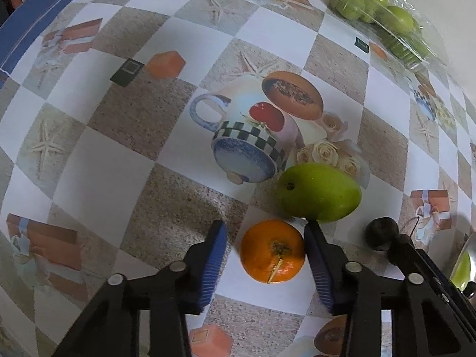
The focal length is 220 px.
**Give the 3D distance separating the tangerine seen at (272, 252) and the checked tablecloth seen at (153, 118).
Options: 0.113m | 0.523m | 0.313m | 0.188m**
0.113m

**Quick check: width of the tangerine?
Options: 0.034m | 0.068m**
0.034m

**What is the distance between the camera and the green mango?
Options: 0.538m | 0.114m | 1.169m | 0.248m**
0.114m

